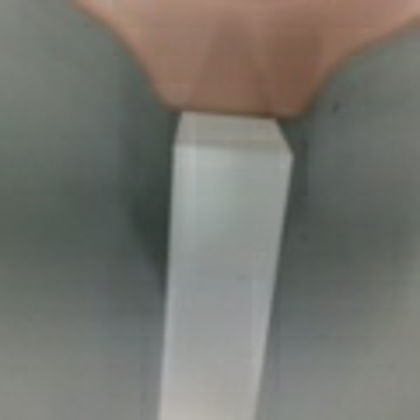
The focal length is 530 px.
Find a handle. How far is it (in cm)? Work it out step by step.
Position in the image: (225, 271)
Endpoints: (170, 265), (275, 271)
Span in pixels = sqrt((275 - 170)**2 + (271 - 265)**2) = 105 px
Real span ~ 1.8 cm
Distance from the camera = focal length * real span / span in pixels = 530 * 1.8 / 105 = 9.1 cm
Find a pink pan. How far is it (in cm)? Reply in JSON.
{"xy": [236, 54], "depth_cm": 10.1}
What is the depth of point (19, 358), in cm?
14.9
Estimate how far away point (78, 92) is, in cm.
12.1
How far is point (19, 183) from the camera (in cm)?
12.9
